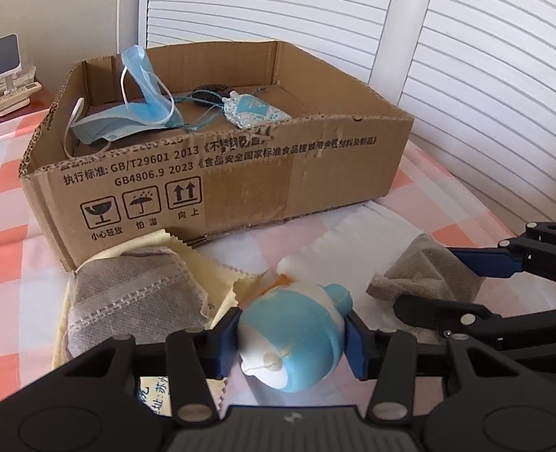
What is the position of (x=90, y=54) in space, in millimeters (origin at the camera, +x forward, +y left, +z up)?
(761, 555, 504)

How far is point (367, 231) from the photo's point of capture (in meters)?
0.24

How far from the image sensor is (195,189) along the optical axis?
18.2cm

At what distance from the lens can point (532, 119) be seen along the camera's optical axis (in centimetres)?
29.9

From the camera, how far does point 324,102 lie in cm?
32.7

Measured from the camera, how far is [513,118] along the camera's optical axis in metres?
0.32

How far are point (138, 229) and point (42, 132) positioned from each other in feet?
0.30

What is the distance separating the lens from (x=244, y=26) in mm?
575

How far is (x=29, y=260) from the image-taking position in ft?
0.60

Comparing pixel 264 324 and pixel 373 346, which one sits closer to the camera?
pixel 373 346

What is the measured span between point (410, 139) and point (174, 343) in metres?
0.44

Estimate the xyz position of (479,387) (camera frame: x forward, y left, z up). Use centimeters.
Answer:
(5.8, -4.5, -3.6)

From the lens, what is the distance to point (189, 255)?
19.6 centimetres

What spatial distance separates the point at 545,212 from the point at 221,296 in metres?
0.42

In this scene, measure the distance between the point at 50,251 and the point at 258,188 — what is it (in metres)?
0.15

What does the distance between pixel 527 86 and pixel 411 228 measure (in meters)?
0.26

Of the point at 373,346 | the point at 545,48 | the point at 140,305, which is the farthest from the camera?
the point at 545,48

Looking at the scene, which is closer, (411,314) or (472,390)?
(472,390)

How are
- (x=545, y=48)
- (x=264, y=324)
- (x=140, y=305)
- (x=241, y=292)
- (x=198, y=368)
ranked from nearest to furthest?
(x=198, y=368) → (x=264, y=324) → (x=140, y=305) → (x=241, y=292) → (x=545, y=48)

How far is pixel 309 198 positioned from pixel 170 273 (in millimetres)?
107

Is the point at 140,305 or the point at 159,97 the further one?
the point at 159,97

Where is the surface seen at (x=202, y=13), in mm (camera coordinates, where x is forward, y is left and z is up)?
(628, 177, 485)

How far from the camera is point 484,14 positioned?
277mm
